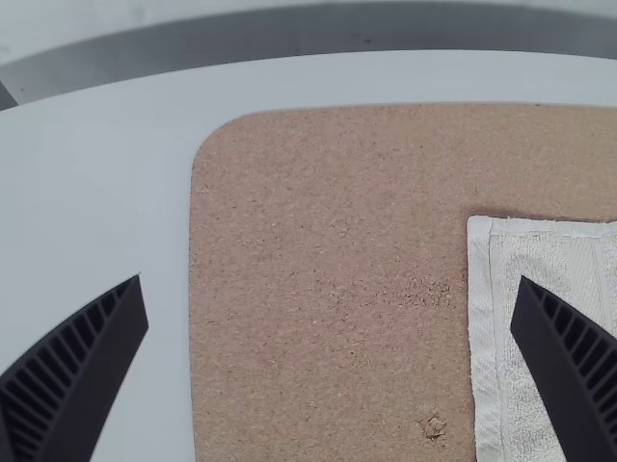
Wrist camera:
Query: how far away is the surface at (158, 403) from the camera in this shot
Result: 254 millimeters.
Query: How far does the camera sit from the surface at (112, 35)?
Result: 623 millimeters.
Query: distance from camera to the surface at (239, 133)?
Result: 309 millimeters.
